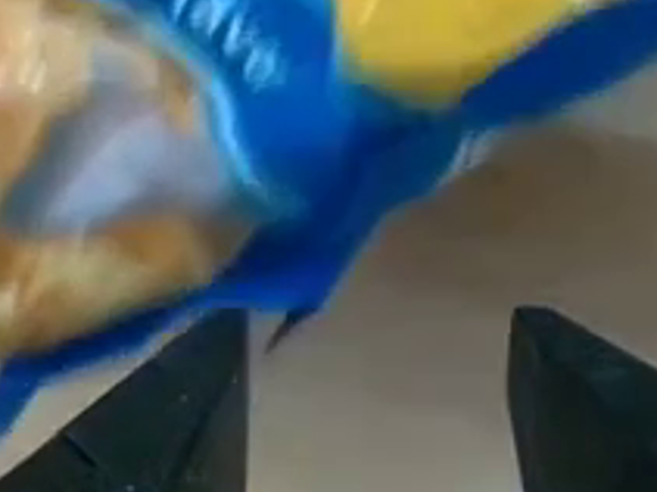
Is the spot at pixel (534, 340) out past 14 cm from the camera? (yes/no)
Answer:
No
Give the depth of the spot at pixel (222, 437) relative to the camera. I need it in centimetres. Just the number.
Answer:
8.7
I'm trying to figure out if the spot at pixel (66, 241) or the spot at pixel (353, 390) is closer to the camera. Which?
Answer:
spot at pixel (66, 241)
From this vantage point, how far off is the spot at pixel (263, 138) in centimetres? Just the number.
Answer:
10.9
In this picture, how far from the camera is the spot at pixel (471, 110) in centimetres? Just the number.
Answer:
10.1
